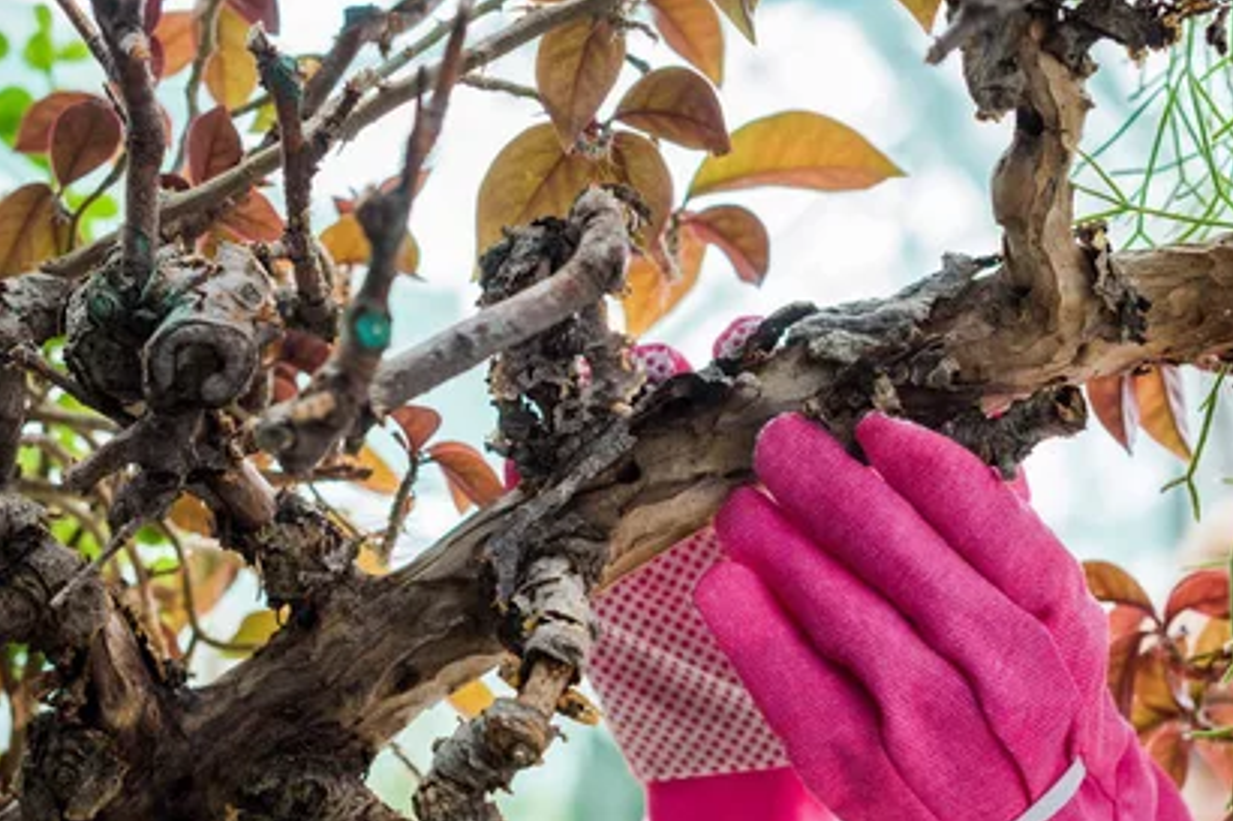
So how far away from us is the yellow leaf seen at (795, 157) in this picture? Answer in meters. 0.865 m
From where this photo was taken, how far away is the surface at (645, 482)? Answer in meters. 0.719 m
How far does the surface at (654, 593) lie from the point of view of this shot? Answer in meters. 0.894 m
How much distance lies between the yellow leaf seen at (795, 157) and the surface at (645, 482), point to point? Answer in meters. 0.207 m
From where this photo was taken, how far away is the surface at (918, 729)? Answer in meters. 0.710 m
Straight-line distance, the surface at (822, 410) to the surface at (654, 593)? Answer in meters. 0.182 m
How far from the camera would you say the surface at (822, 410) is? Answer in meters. 0.733 m
